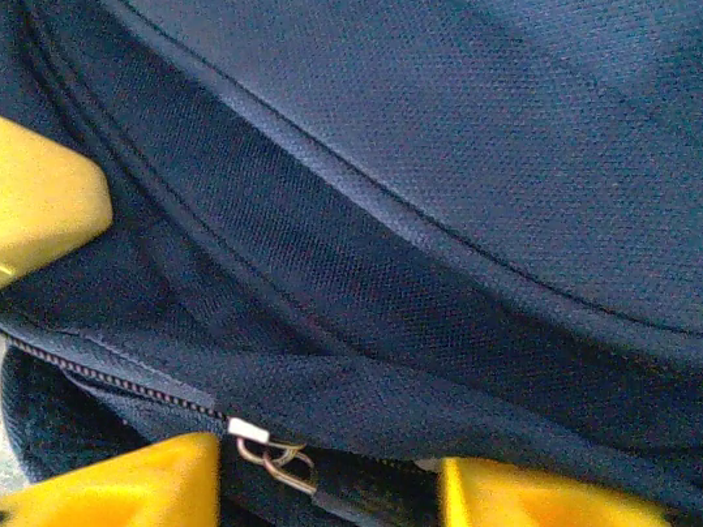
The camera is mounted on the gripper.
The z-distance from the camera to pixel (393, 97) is 7.7 centimetres.
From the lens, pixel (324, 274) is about 9.0 centimetres away.
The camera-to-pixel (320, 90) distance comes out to 8.1 centimetres.
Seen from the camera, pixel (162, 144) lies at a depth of 10.3 centimetres.
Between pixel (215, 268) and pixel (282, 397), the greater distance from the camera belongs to pixel (215, 268).
